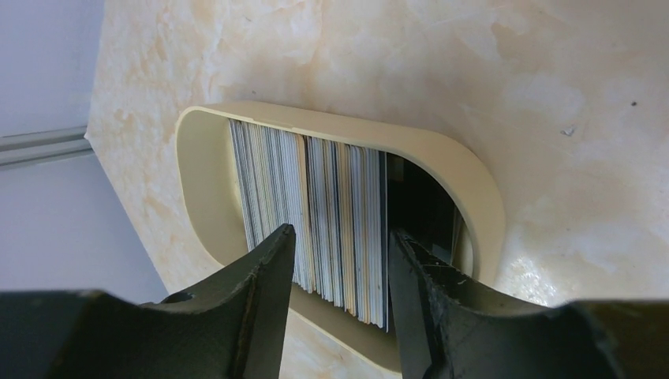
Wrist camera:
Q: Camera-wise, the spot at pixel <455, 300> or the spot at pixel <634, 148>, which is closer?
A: The spot at pixel <455, 300>.
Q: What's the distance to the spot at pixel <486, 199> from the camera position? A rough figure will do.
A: 12 cm.
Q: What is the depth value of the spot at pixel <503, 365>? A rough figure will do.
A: 5 cm.
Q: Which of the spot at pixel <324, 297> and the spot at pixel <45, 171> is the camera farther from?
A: The spot at pixel <45, 171>.
